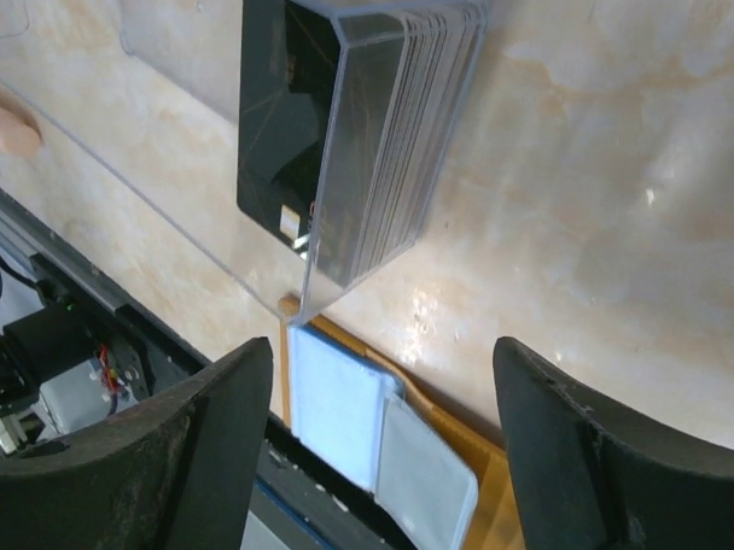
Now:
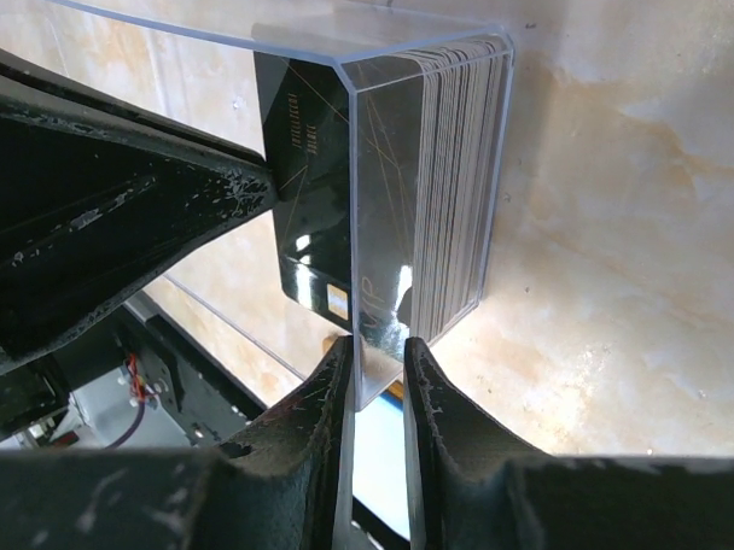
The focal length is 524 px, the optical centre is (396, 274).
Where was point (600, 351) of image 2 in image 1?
[511, 273]
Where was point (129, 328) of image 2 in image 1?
[99, 318]
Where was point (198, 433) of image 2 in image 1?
hidden
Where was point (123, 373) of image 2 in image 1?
[95, 367]
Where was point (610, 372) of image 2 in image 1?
[519, 292]
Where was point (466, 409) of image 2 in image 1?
on the gripper
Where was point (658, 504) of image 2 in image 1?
on the gripper
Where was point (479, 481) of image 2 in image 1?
on the gripper
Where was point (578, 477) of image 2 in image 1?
on the gripper
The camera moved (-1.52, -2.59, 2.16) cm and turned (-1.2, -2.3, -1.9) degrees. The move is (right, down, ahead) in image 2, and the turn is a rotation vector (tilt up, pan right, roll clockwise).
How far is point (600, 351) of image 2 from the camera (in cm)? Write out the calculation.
In image 1: (511, 273)
Lens distortion: small
With the camera's turn undone = (511, 273) rotated by (1.2, 2.3, 1.9) degrees = (533, 266)
Shift in y = 266 - 351 = -85 px
Pixels from centre = 266 - 274 = -8 px
Depth = (focal length × move down - pixels from centre × move ahead) / shift = (524 × (-2.59) - (-8) × 2.16) / (-85) = (-1357.16 - (-17.28)) / (-85) = -1339.88 / (-85) = 15.8 cm
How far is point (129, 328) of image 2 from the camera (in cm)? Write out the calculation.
In image 1: (99, 318)
Lens distortion: small
With the camera's turn undone = (99, 318) rotated by (1.2, 2.3, 1.9) degrees = (125, 297)
Shift in y = 297 - 328 = -31 px
Pixels from centre = 297 - 274 = 23 px
Depth = (focal length × move down - pixels from centre × move ahead) / shift = (524 × (-2.59) - 23 × 2.16) / (-31) = (-1357.16 - 49.68) / (-31) = -1406.84 / (-31) = 45.4 cm
